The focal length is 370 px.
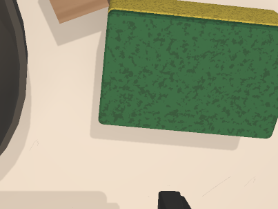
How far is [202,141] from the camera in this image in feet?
0.815

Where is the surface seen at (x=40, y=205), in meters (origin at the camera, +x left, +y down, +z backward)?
(0.071, 0.073, -0.270)

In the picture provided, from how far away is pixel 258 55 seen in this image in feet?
0.582

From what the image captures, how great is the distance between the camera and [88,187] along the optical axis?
26.3 cm

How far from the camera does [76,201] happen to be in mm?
269

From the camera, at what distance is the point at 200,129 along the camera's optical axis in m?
0.197

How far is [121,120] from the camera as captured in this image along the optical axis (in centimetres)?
19.2

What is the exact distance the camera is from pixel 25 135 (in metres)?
0.240

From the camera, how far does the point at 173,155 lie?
0.253 m

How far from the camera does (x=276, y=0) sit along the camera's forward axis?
20.4 cm

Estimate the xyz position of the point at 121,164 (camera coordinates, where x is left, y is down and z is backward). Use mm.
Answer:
(12, 41, -255)

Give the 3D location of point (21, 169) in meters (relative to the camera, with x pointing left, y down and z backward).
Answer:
(0.081, 0.044, -0.253)
